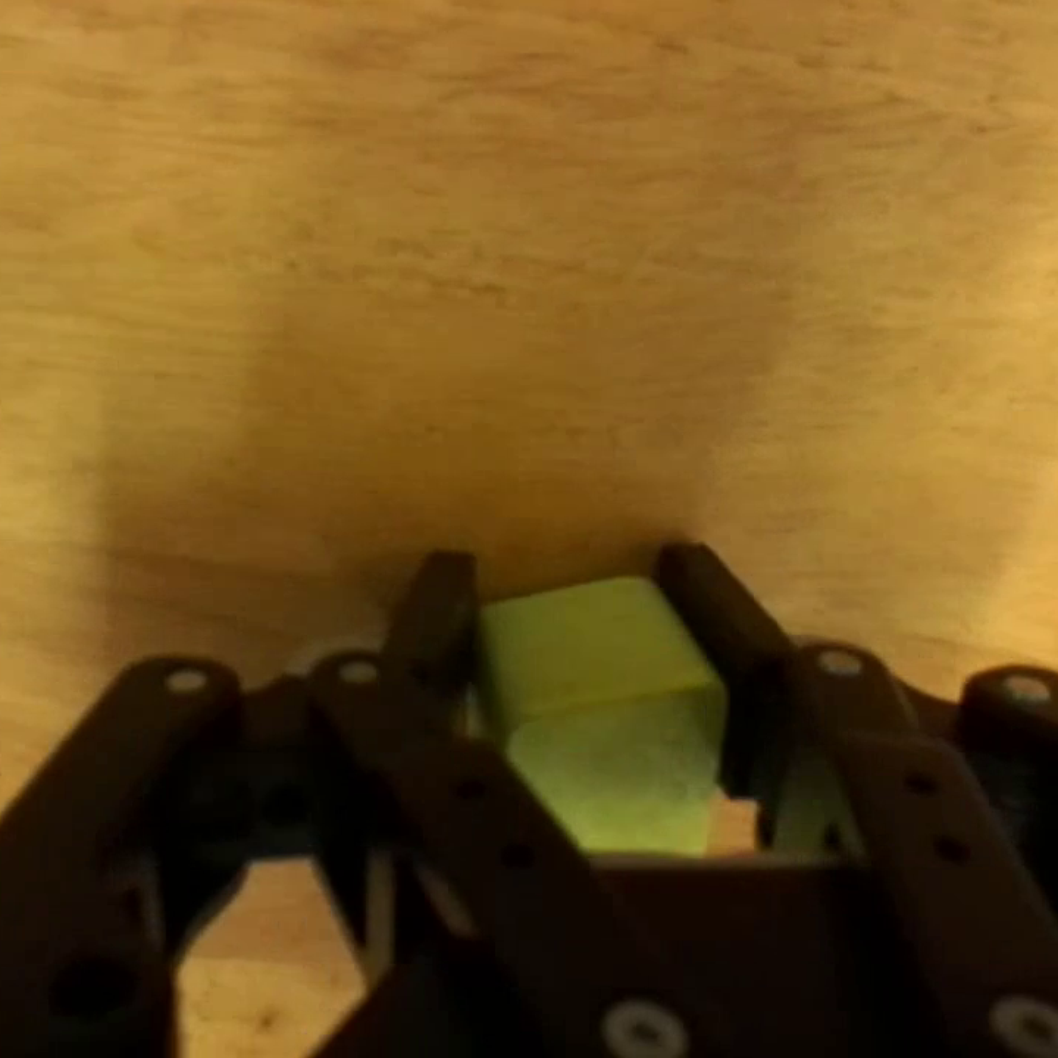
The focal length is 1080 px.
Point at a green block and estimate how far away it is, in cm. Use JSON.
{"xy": [603, 695], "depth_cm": 13.4}
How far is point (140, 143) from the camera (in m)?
0.135
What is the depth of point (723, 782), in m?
0.143
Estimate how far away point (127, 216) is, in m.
0.138
